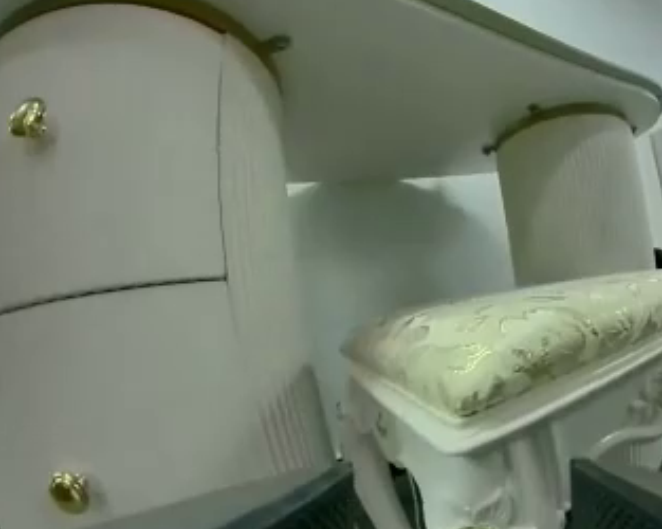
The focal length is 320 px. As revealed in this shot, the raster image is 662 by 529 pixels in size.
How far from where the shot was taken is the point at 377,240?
2.535ft

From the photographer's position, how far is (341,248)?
2.531 ft

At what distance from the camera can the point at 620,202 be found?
373mm

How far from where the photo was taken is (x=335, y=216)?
76.2cm

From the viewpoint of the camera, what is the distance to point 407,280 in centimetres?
76.2

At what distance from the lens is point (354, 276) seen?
76.7cm
